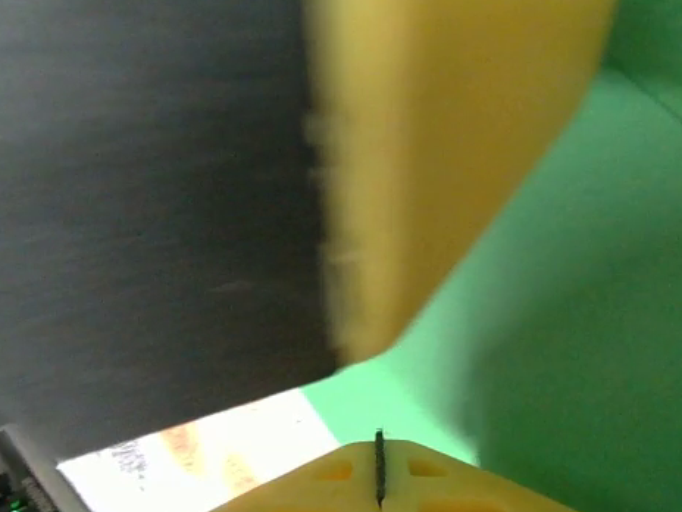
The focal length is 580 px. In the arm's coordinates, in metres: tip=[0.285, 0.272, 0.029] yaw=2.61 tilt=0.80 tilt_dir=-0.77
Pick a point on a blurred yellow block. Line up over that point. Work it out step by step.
Blurred yellow block: pixel (443, 119)
Spot straight below the gripper: (436, 433)
Gap right in the picture ≈ 0.034 m
Gap up in the picture ≈ 0.057 m
Picture right, in the arm's axes = (cos(yaw), sin(yaw)) = (cos(2.61), sin(2.61)) = (-0.862, 0.507)
Picture up, in the arm's axes = (-sin(yaw), cos(yaw)) = (-0.507, -0.862)
Move = gap right × picture right + gap up × picture up = 0.034 × (-0.862, 0.507) + 0.057 × (-0.507, -0.862) = (-0.058, -0.032) m
Target = tip + move = (0.285, 0.272) + (-0.058, -0.032) = (0.227, 0.240) m
Distance to move = √((-0.058)² + (-0.032)²) = 0.066 m
Lined up before moving (within 0.02 m)? 0.066 ≥ 0.02, so no
